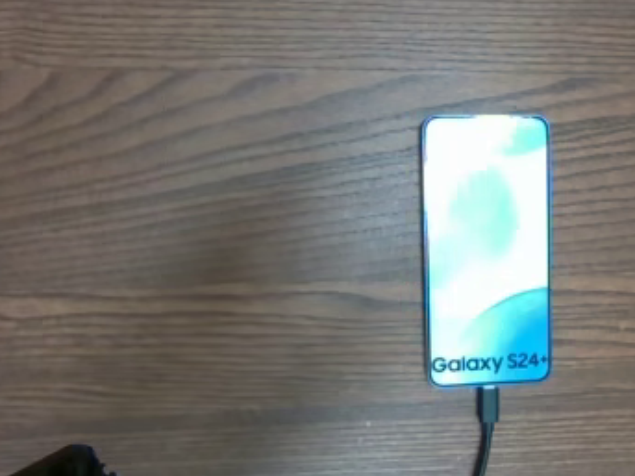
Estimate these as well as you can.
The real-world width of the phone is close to 7.4 centimetres.
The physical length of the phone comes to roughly 15.6 centimetres.
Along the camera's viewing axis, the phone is 34.6 centimetres out.
